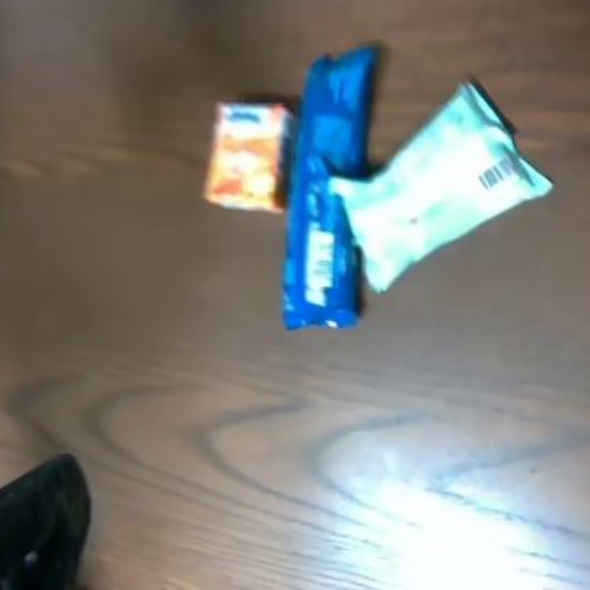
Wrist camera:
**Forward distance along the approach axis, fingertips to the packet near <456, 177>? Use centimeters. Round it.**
around 25 centimeters

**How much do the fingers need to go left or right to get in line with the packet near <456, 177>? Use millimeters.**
69 millimeters to the right

